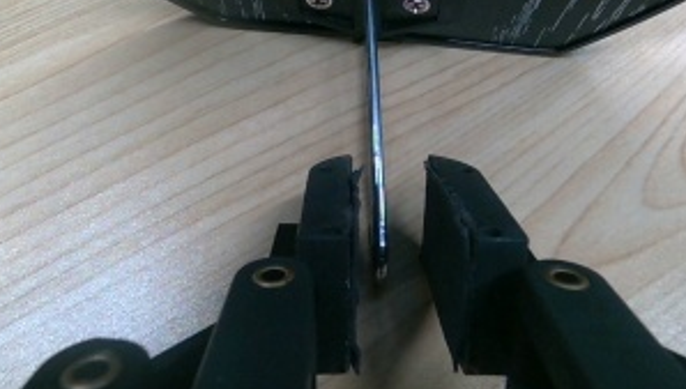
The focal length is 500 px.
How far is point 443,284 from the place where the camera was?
0.276 feet

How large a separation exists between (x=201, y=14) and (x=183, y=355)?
114 millimetres

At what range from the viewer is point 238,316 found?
0.203ft

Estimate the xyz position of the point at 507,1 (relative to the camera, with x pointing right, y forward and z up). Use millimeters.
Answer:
(38, 114, 45)

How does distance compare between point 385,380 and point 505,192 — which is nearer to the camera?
point 385,380

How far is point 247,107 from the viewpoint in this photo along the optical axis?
5.19 inches

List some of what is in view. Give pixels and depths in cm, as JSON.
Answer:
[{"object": "stem", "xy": [376, 125], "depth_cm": 12.1}]

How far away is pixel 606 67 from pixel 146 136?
0.416 ft

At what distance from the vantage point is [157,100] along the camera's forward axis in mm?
133

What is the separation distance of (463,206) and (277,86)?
74mm

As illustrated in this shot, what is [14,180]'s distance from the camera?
12.1 centimetres

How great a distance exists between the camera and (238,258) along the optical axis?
11.1 centimetres

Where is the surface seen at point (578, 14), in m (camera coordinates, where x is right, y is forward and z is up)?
(0.058, 0.120, 0.044)

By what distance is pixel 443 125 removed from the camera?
0.129 metres

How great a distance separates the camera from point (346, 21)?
4.73 inches

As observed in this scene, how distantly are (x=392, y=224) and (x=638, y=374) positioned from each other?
2.24 inches

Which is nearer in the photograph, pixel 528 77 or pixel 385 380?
pixel 385 380
